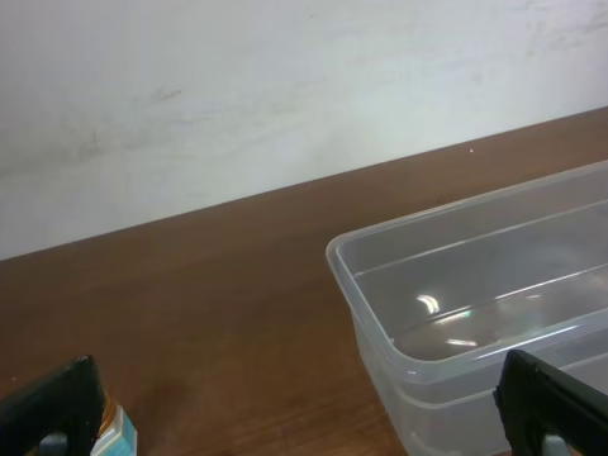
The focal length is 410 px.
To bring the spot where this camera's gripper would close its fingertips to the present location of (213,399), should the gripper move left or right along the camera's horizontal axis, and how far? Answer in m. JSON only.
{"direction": "left", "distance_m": 0.067}

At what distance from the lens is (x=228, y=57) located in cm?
53.3

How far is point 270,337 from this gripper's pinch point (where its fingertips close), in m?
0.27

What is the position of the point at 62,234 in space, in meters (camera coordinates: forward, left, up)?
(0.594, 0.350, -0.010)

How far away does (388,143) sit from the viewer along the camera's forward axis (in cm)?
63.5

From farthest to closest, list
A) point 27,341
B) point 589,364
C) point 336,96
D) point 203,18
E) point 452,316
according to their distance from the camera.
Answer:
point 336,96, point 203,18, point 27,341, point 452,316, point 589,364

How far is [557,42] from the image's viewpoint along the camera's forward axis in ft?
2.02

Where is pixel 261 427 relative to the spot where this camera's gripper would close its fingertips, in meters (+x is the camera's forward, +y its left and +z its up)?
(0.186, 0.028, -0.103)

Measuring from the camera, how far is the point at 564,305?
1.069ft

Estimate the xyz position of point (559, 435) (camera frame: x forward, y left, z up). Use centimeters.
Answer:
(7.5, -4.7, -3.8)

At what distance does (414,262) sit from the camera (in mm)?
313

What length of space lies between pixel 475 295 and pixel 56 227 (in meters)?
0.56

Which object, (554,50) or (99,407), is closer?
(99,407)

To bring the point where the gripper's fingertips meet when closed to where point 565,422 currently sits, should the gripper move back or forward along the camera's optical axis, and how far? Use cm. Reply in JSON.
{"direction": "back", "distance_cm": 2.3}

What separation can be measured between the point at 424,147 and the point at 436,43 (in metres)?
0.15

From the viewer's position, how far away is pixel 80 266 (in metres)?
0.53

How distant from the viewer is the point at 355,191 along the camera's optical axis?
57.7 centimetres

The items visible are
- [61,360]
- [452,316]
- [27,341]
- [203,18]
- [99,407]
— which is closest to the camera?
[99,407]

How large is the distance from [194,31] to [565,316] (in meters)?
0.50

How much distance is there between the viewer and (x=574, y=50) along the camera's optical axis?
0.63 m

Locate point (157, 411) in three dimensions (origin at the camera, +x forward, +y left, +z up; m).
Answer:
(0.309, 0.111, -0.138)

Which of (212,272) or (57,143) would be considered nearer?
(212,272)

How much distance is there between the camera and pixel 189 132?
56.5 cm

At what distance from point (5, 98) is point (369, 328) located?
53.8 centimetres

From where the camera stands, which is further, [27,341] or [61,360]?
[27,341]

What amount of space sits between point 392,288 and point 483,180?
29.6 centimetres

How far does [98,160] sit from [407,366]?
515 mm
